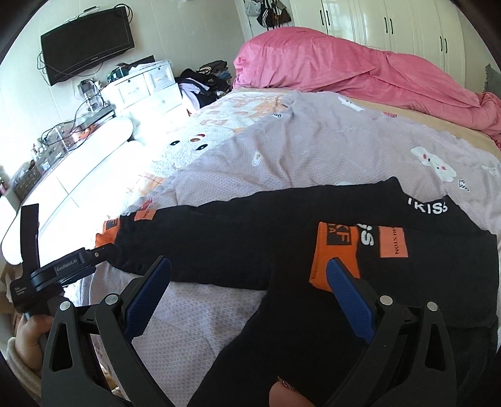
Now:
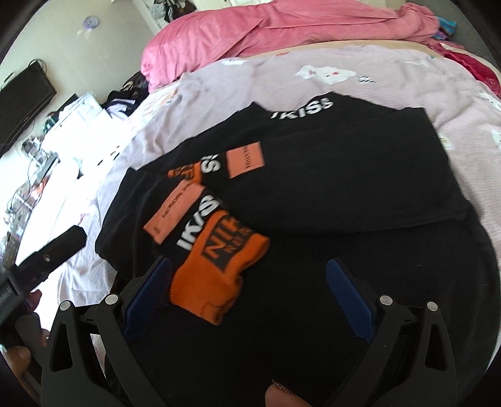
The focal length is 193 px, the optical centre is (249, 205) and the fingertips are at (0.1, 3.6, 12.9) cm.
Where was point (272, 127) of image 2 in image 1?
[408, 214]
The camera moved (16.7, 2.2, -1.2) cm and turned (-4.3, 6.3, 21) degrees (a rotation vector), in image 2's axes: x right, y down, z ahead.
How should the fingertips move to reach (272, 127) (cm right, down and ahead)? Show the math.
Match in image 1: (408, 214)
Lens distortion: too large to triangulate
Depth: about 24.2 cm
Right of the camera: about 3.1 cm
Down from the camera: about -10.5 cm
Offset = (right, down, depth) - fingertips = (3.1, -10.5, 24.2) - (0.1, 3.6, 12.9) = (3.0, -14.1, 11.3) cm
If I closed now, would that point be between the fingertips? no
